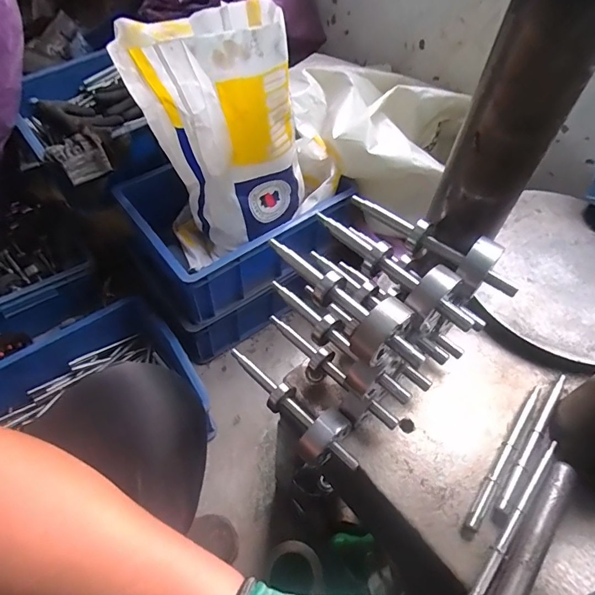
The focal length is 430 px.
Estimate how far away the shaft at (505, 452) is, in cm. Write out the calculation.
Edges: (539, 386), (465, 536)
True size ≈ 15.7 cm
Size in pixels = √((539 - 465)² + (536 - 386)²) = 167 px
Distance = focal length × true size / size in pixels = 430 × 15.7 / 167 = 40.4 cm
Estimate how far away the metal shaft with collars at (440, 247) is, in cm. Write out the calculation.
Edges: (353, 198), (518, 289)
True size ≈ 16.4 cm
Size in pixels = √((518 - 353)² + (289 - 198)²) = 188 px
Distance = focal length × true size / size in pixels = 430 × 16.4 / 188 = 37.5 cm
